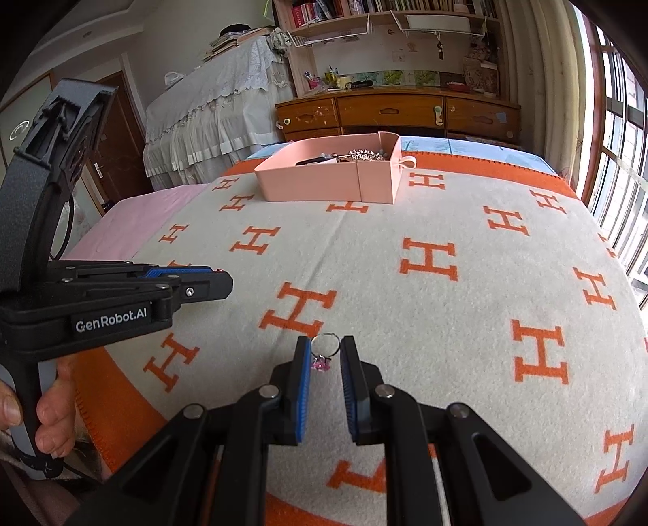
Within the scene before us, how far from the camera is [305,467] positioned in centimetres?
9.9

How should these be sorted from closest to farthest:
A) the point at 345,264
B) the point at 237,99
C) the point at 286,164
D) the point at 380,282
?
the point at 380,282 → the point at 345,264 → the point at 286,164 → the point at 237,99

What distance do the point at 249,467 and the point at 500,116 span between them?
1.178 meters

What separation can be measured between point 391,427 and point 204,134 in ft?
5.492

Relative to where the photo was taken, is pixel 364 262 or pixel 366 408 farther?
pixel 364 262

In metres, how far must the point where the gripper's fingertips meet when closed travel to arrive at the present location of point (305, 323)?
0.038

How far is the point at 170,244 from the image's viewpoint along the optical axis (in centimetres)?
29.7

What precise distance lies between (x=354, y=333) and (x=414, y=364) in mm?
42

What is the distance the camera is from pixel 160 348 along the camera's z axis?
17.2 centimetres

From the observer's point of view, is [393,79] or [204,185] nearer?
[204,185]

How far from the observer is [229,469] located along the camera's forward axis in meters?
0.044

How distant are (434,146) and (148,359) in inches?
20.11

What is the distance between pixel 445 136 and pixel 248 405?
1.154 metres

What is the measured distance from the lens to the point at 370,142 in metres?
0.318

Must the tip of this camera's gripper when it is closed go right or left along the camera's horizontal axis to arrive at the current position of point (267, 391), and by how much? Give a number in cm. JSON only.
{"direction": "left", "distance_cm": 2.1}

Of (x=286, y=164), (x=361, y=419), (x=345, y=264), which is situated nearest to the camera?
(x=361, y=419)

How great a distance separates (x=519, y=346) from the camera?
0.377 ft

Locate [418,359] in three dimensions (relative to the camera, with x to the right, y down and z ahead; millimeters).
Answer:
(54, 47, 129)

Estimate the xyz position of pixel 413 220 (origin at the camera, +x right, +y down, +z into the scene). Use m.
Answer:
(0.084, -0.055, 0.221)

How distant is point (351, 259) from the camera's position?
0.199 meters

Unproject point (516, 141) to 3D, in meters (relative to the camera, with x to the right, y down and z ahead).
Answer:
(0.802, -0.576, 0.679)

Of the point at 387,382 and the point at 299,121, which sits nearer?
the point at 387,382

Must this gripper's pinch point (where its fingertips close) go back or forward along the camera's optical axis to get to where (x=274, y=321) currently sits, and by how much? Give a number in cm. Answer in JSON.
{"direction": "forward", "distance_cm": 4.1}

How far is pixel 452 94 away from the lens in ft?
2.246

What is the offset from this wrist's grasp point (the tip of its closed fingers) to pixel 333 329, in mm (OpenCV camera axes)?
(4, -4, 27)

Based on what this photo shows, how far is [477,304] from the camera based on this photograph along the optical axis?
144 mm

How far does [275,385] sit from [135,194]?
3.464 meters
